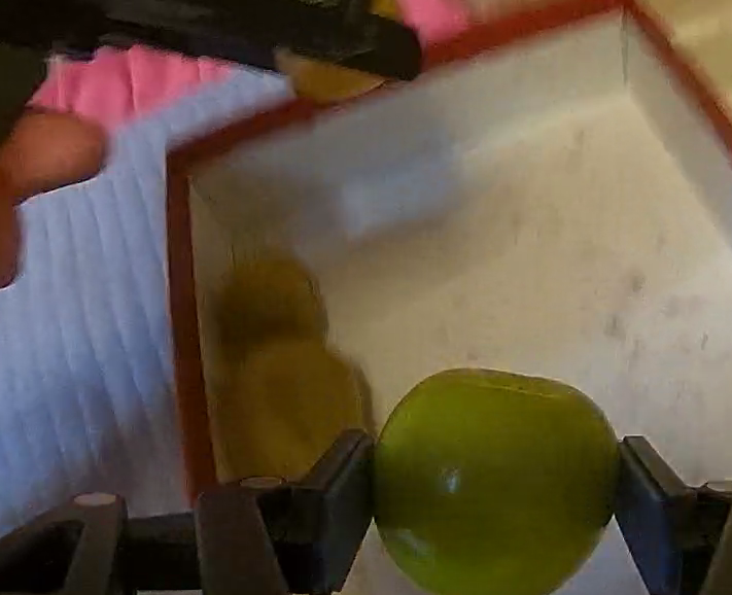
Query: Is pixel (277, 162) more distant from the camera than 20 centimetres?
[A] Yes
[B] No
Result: A
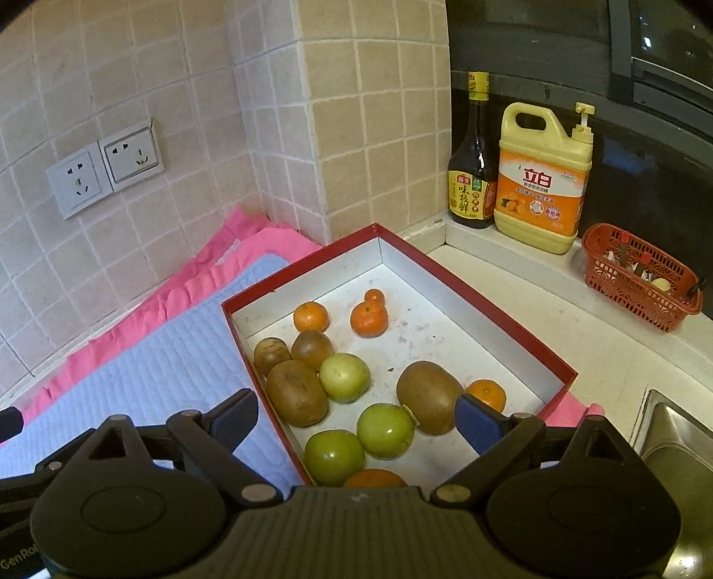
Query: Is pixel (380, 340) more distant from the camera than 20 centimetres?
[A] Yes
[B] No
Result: A
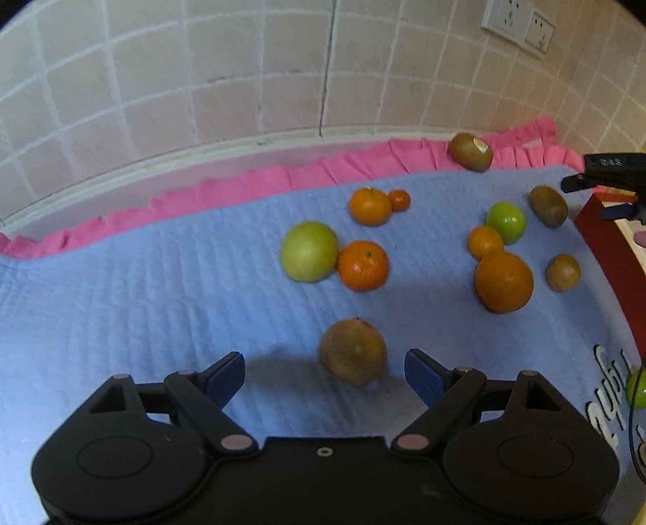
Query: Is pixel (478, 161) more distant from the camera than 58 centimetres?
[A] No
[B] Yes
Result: A
